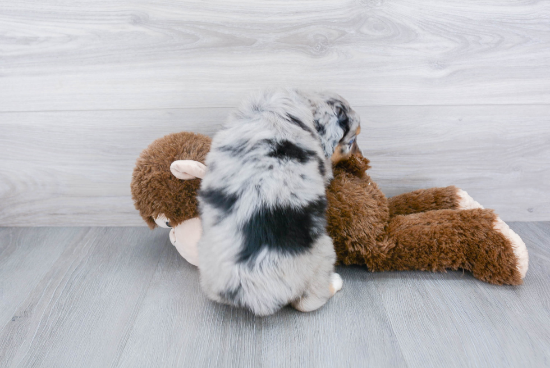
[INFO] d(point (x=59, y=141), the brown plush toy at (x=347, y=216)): 17.0 in.
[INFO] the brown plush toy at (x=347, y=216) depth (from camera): 21.5 in.
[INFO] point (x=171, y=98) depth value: 24.1 in.
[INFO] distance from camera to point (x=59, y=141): 25.4 in.
